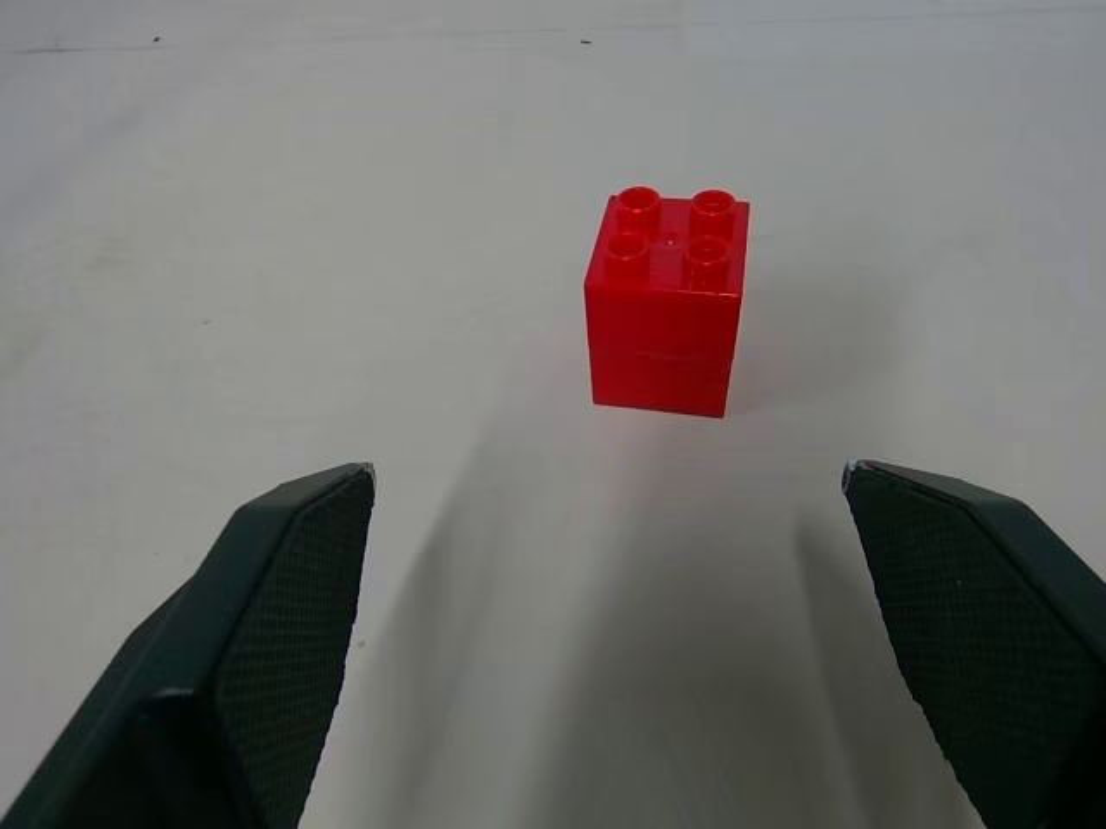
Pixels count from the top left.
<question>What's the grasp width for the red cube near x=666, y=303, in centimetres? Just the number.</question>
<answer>2.7</answer>
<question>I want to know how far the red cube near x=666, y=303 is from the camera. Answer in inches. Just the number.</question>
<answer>4.7</answer>
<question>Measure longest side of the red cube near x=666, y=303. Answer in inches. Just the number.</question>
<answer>1.7</answer>
